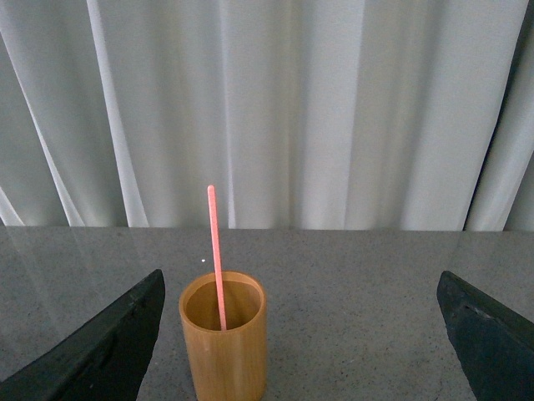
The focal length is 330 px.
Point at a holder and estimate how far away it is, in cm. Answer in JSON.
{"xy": [224, 355], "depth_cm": 29.2}
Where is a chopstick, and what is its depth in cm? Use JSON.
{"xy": [215, 251], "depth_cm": 33.4}
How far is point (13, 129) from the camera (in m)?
0.581
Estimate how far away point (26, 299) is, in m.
0.497
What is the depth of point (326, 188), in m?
0.601
